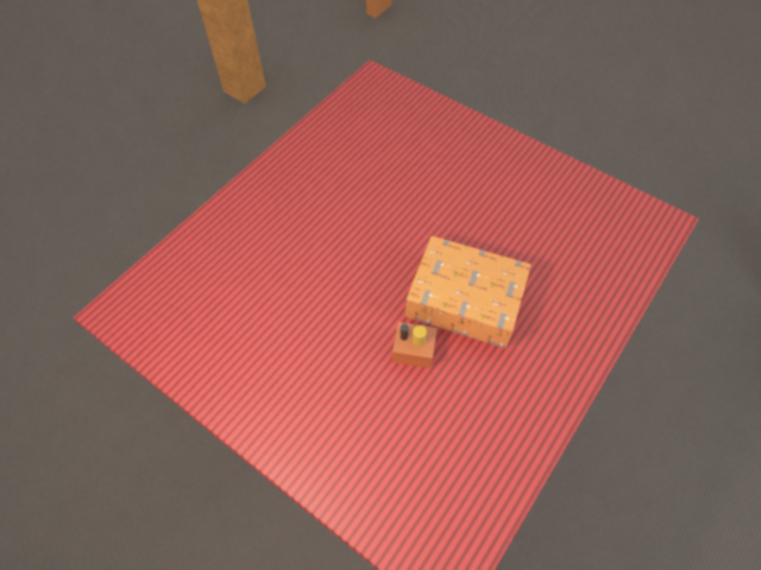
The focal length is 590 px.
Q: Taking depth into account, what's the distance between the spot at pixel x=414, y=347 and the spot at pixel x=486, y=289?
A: 19.4 cm
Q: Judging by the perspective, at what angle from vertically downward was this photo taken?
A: 31 deg
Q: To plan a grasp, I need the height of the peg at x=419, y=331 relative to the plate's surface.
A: 3.7 cm
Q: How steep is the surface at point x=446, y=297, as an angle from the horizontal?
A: 0 deg
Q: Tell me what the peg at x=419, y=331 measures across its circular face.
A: 2.6 cm
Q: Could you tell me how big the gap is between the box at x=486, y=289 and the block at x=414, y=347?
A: 2.9 cm
